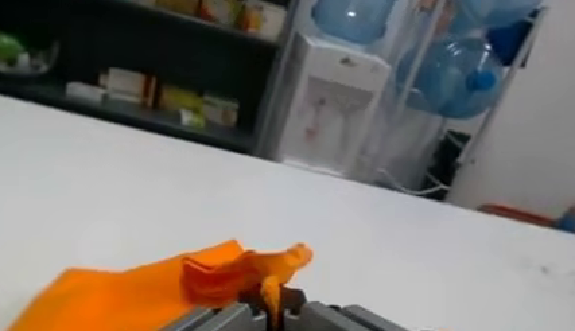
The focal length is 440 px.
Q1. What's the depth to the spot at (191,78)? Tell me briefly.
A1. Depth: 1.78 m.

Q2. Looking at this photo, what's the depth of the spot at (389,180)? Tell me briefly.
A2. That's 2.12 m.

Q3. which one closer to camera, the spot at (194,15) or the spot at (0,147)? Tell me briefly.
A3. The spot at (0,147) is the nearer one.

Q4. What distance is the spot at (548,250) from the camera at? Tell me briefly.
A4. 0.68 m or so.

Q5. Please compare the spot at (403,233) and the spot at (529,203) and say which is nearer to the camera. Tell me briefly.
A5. The nearer one is the spot at (403,233).

